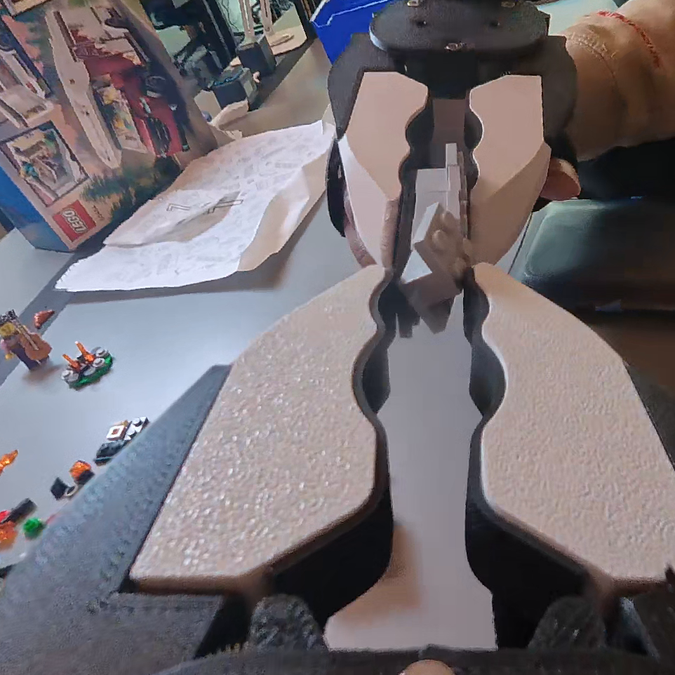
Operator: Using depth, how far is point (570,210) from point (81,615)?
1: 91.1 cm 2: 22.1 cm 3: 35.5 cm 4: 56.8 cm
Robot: 3
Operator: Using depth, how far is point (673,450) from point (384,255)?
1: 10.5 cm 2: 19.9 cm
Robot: 1
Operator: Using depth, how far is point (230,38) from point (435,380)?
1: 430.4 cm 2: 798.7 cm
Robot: 1
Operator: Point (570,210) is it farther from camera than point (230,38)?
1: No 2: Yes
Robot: 1
